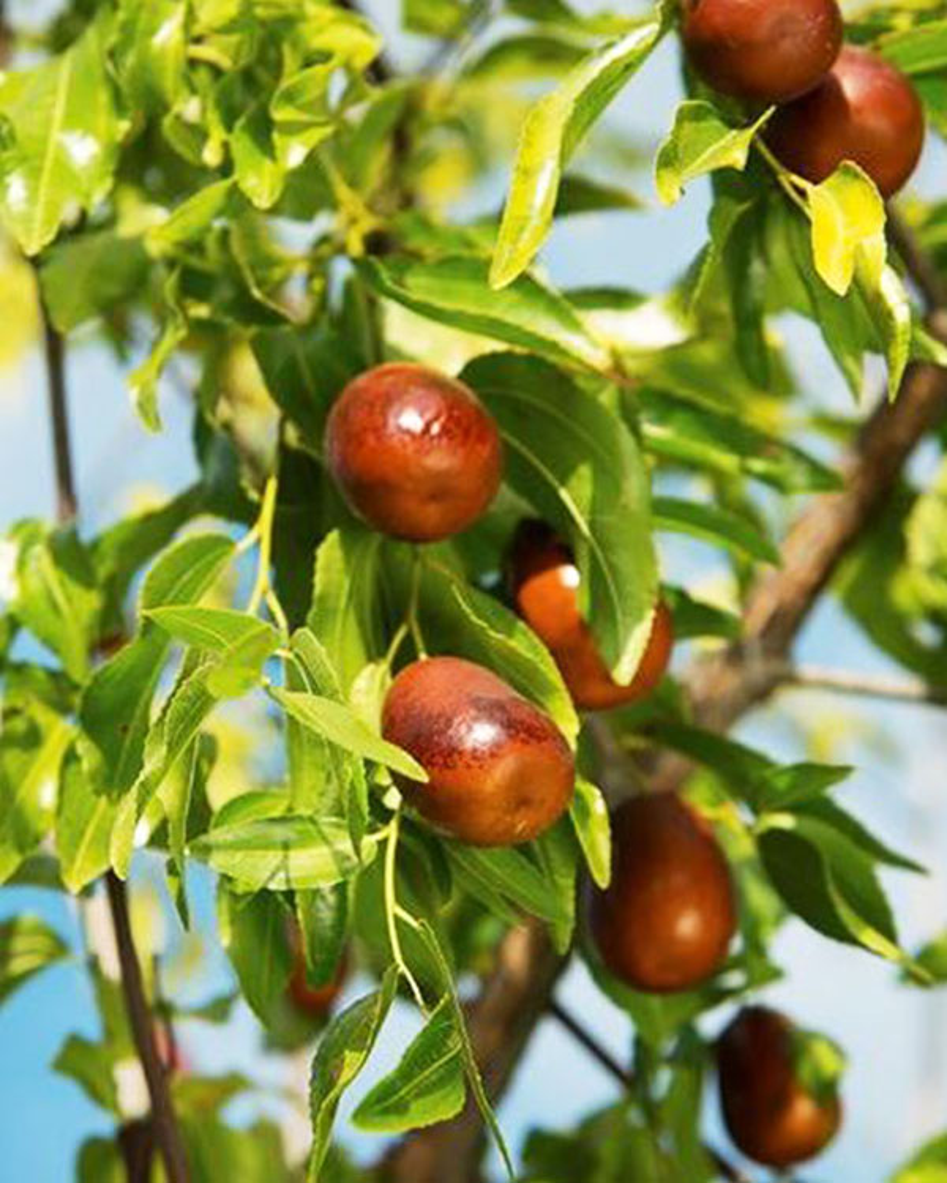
how far is the green leaf @ <580, 492> from the ripe red-brown fruit @ <663, 898> in real life
Say it as you would aloud.
Seventy-seven millimetres
How long is the ripe red-brown fruit @ <663, 898>, measured along its longest visible side? Say it as you would aloud.
Thirty-four millimetres
I'm curious how wide the ripe red-brown fruit @ <663, 898> is. Say it as you would aloud.
Twenty-four millimetres
camera to the green leaf @ <580, 492> distance pls
Say it as you would aloud.
Six hundred five millimetres
What's your best estimate of how long the green leaf @ <580, 492> is? Say it as you would aloud.
Fifty-three millimetres
What depth does the camera see the ripe red-brown fruit @ <663, 898> at? Say it as you would aloud.
Six hundred thirty-six millimetres
